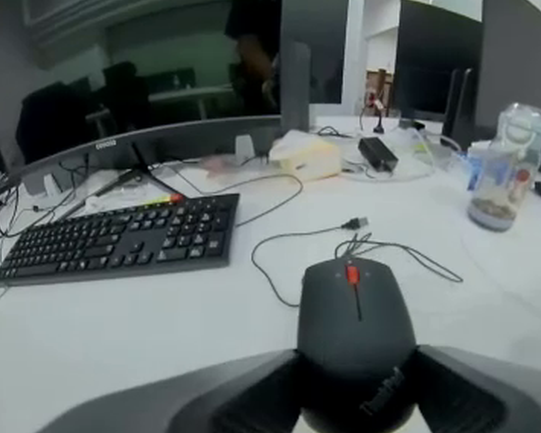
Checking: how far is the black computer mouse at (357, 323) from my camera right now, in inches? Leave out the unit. 3.7
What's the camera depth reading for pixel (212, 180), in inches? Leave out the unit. 17.7
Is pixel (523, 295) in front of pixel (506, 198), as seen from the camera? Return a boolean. True
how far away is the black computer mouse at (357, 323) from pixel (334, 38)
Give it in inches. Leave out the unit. 29.6
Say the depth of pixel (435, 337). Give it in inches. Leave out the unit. 5.4
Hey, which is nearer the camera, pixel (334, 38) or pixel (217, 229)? pixel (217, 229)
